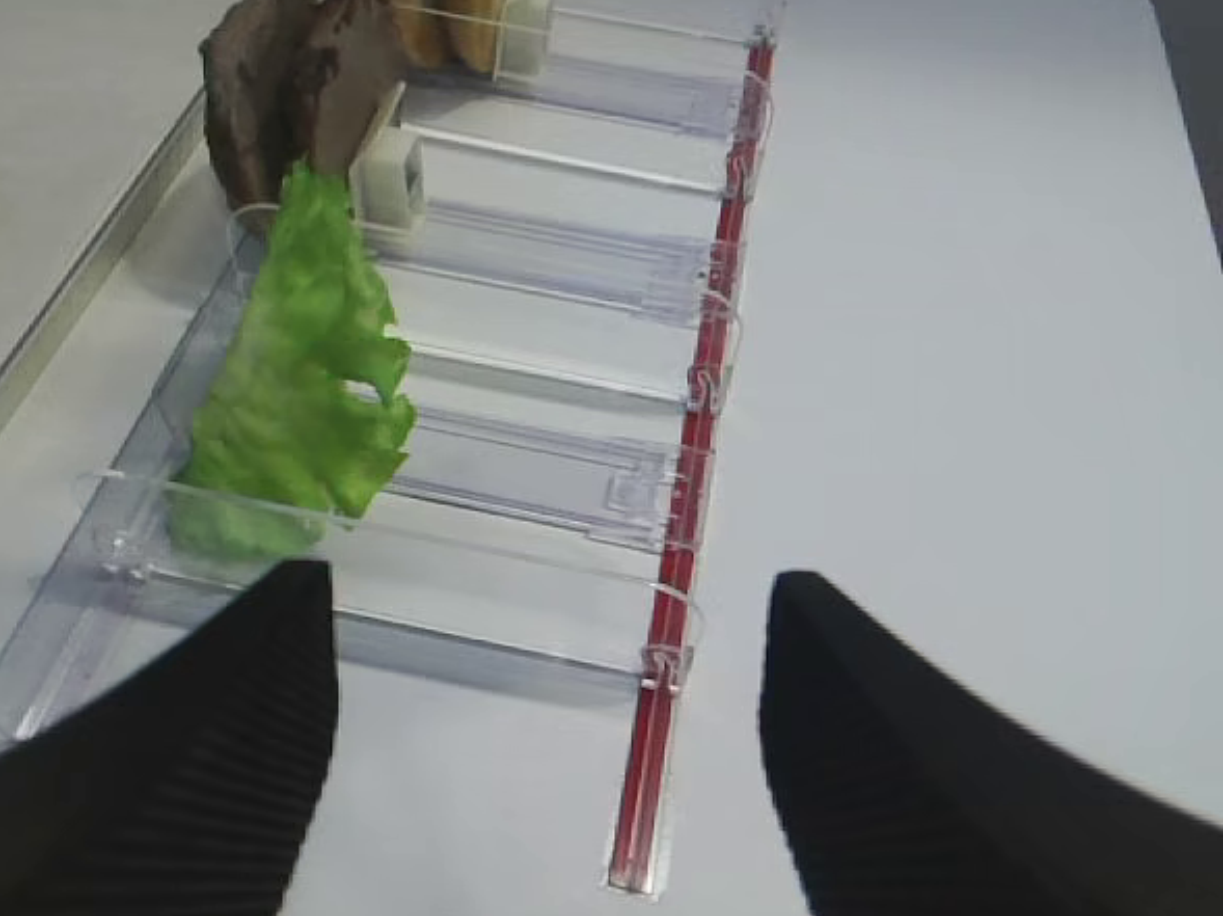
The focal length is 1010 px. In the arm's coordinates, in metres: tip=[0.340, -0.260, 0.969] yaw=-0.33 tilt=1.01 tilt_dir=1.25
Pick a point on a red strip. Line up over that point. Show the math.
Red strip: at (694, 482)
Where the gripper would land: (566, 902)
Gap right in the picture ≈ 0.044 m
Gap up in the picture ≈ 0.128 m
Picture right, in the arm's axes = (cos(yaw), sin(yaw)) = (cos(-0.33), sin(-0.33)) = (0.946, -0.324)
Picture up, in the arm's axes = (-sin(yaw), cos(yaw)) = (0.324, 0.946)
Move = gap right × picture right + gap up × picture up = 0.044 × (0.946, -0.324) + 0.128 × (0.324, 0.946) = (0.083, 0.107) m
Target = tip + move = (0.340, -0.260) + (0.083, 0.107) = (0.423, -0.153) m
Distance to move = √(0.083² + 0.107²) = 0.135 m
Already lined up (within 0.02 m)? 0.135 ≥ 0.02, so no
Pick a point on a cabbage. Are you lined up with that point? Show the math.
Cabbage: at (312, 379)
Where the gripper would land: (566, 902)
Gap right in the picture ≈ -0.069 m
Gap up in the picture ≈ 0.117 m
Picture right, in the arm's axes = (cos(yaw), sin(yaw)) = (cos(-0.33), sin(-0.33)) = (0.946, -0.324)
Picture up, in the arm's axes = (-sin(yaw), cos(yaw)) = (0.324, 0.946)
Move = gap right × picture right + gap up × picture up = -0.069 × (0.946, -0.324) + 0.117 × (0.324, 0.946) = (-0.027, 0.133) m
Target = tip + move = (0.340, -0.260) + (-0.027, 0.133) = (0.313, -0.127) m
Distance to move = √((-0.027)² + 0.133²) = 0.136 m
Lined up (within 0.02 m)? 0.136 ≥ 0.02, so no
